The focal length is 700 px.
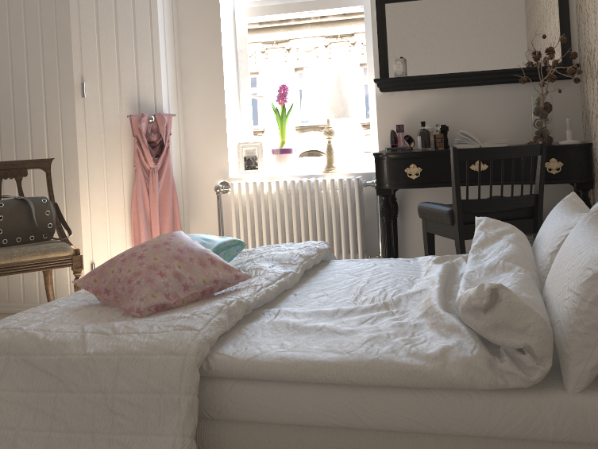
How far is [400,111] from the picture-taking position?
4.06 metres

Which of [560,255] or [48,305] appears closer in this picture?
[560,255]

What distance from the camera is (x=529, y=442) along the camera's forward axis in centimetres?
143

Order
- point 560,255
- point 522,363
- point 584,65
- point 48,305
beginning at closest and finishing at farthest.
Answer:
point 522,363
point 560,255
point 48,305
point 584,65

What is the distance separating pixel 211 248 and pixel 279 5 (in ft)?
8.56

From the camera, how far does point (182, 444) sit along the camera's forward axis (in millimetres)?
1486

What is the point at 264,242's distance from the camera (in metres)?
4.22

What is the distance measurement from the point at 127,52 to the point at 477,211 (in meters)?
2.21

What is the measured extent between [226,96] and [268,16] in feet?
2.01

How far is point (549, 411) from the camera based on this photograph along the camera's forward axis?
4.61 feet

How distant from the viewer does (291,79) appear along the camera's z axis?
4457 millimetres

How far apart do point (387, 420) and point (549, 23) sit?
2.97 metres

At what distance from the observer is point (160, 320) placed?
5.70 feet

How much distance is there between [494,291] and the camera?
1447 mm

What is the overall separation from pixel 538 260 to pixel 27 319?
4.72 feet

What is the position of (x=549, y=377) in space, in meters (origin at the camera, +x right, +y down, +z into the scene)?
(0.51, 0.31, 1.49)

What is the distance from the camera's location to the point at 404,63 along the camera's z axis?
3.97 meters

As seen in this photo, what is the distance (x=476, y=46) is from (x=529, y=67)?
1.02 ft

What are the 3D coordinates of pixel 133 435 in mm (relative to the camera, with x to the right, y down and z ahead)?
(-346, 437, 1534)

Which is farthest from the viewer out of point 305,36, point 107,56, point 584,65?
point 305,36

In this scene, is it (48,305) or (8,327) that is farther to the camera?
(48,305)

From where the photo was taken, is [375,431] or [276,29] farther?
[276,29]

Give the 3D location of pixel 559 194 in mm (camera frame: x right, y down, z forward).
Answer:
(1437, -168, 3896)
